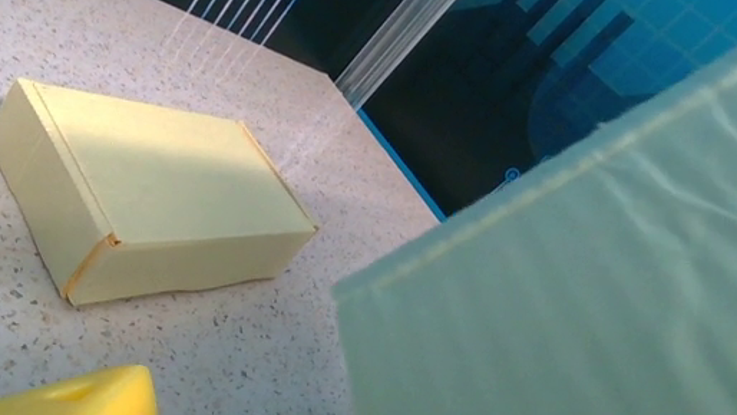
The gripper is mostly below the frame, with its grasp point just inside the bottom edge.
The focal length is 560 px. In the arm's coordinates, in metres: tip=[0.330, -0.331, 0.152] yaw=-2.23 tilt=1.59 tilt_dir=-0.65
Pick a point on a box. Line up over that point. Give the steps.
Box: at (145, 200)
Where the gripper would land: below the image
Error right in the image: about -0.044 m
Error up in the image: about 0.161 m
Image right, in the arm's axes = (cos(yaw), sin(yaw)) = (cos(-2.23), sin(-2.23)) = (-0.612, -0.790)
Image up, in the arm's axes = (-sin(yaw), cos(yaw)) = (0.790, -0.612)
Move = error right * image right + error up * image up = -0.044 * (-0.612, -0.790) + 0.161 * (0.790, -0.612) = (0.154, -0.064) m
Goal = tip + move = (0.330, -0.331) + (0.154, -0.064) = (0.484, -0.395) m
Distance to move = sqrt(0.154^2 + (-0.064)^2) = 0.167 m
Lined up before moving (within 0.02 m)? 0.167 >= 0.02, so no
